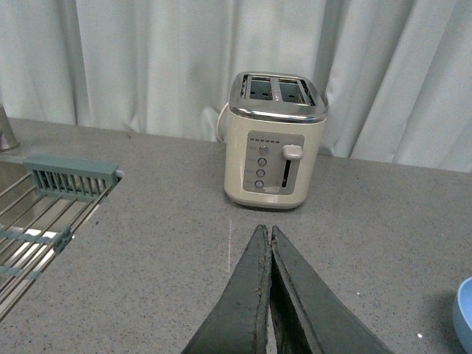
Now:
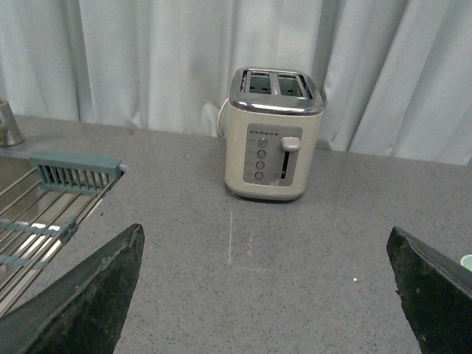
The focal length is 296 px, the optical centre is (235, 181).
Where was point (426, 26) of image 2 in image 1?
[431, 31]
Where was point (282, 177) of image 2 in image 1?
[283, 185]
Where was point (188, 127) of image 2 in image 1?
[187, 131]
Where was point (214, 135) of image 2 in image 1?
[214, 140]
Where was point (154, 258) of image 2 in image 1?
[150, 270]
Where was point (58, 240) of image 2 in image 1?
[52, 249]
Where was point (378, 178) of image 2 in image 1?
[381, 186]
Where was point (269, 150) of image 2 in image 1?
[270, 158]
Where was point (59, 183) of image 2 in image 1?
[54, 188]
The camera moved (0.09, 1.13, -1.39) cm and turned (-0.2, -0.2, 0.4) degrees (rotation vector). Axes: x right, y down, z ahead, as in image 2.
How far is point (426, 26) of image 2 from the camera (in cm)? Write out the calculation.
In image 1: (431, 31)
Lens distortion: small
Corrected for the turn = (431, 31) rotated by (0.2, 0.2, -0.4) degrees = (432, 28)
Parallax in x = 432 - 426 = 6 px, too small to triangulate
Depth ~ 55.2 cm
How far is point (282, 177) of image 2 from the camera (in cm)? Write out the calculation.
In image 1: (283, 185)
Lens distortion: small
Corrected for the turn = (283, 185) rotated by (0.2, 0.2, -0.4) degrees = (284, 184)
Parallax in y = 184 - 177 = 7 px, too small to triangulate
Depth ~ 49.3 cm
